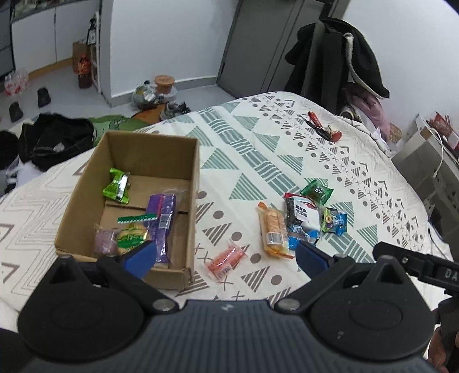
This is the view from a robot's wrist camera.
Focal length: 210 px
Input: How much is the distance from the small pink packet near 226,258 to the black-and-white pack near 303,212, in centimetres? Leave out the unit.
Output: 15.8
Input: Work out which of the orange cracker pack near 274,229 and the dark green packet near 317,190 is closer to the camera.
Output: orange cracker pack
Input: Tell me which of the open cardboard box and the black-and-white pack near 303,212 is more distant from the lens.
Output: black-and-white pack
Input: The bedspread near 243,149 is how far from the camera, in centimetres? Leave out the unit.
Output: 47.0
